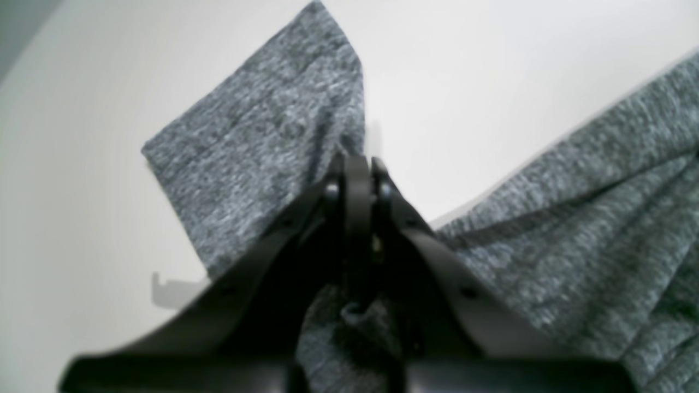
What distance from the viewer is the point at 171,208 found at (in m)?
0.138

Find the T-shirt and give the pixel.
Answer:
(256, 137)

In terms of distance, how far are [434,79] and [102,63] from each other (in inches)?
6.76

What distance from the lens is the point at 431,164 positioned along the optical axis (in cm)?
13.5

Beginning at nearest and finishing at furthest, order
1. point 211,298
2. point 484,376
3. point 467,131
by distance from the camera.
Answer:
point 484,376
point 211,298
point 467,131

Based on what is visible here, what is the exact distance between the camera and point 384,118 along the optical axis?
5.56 inches

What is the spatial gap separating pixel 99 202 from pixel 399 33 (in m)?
0.169

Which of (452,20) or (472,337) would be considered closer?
(472,337)

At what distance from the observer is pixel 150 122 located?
0.144 meters

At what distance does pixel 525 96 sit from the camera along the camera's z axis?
0.130m

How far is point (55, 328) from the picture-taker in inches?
5.62

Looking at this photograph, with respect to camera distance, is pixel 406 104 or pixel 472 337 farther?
pixel 406 104

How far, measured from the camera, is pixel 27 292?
15.0 centimetres

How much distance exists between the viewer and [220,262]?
5.30 inches

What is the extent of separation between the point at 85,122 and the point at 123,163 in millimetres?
37

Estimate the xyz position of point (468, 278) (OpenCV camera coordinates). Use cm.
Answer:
(2.6, 1.8, 6.8)

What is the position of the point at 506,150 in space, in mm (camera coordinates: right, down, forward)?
(67, -22, 130)

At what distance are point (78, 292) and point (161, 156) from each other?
0.254 ft
